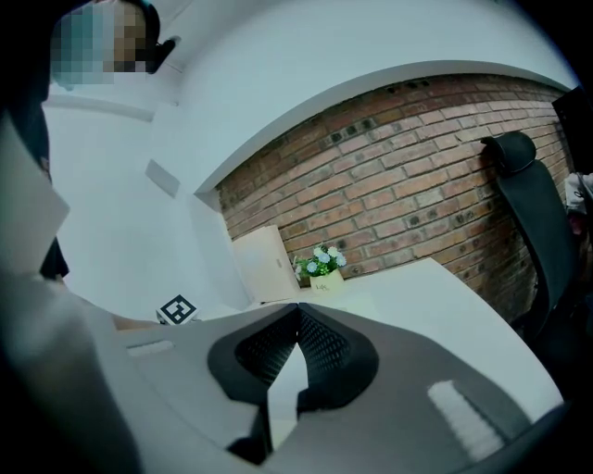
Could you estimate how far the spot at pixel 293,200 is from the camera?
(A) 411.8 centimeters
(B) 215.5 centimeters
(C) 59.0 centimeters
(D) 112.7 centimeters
(C)
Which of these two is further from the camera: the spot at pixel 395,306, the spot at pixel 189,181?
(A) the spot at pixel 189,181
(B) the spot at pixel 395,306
(A)
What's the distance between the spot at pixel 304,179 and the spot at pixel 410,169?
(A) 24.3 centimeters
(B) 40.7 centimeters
(B)
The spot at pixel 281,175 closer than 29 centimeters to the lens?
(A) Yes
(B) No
(B)
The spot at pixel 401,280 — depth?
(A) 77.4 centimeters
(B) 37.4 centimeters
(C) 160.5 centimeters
(B)
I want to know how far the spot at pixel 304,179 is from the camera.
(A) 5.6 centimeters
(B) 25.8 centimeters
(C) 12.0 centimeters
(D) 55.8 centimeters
(D)
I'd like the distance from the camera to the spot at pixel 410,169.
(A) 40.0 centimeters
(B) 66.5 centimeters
(A)
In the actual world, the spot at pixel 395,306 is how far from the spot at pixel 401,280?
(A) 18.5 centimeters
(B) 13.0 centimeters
(B)
